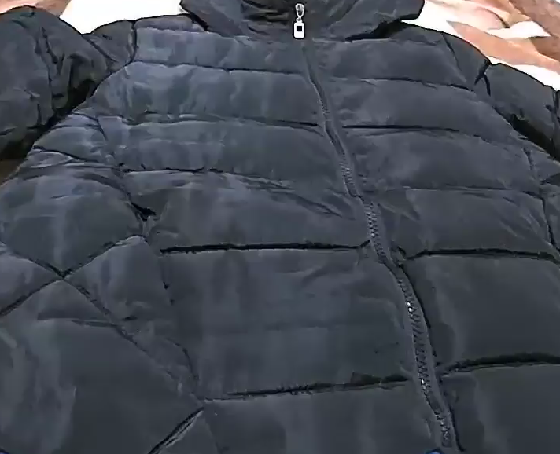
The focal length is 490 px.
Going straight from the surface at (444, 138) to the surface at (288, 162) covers 5.8in.
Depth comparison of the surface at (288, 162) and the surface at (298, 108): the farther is the surface at (298, 108).
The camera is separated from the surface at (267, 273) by 10.1in.
